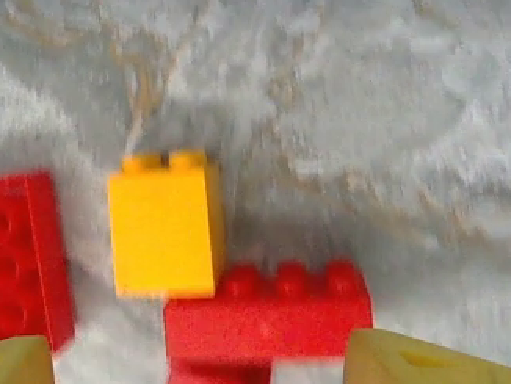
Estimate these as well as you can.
A person faces the camera. To push the long red brick at pixel (268, 311) toward the yellow cube at pixel (166, 223), which way should they slide it, their right or left?
Right
Suppose the yellow cube at pixel (166, 223) gets flicked horizontally so it leaves the picture as soon as possible. Does it go left or right?
Left
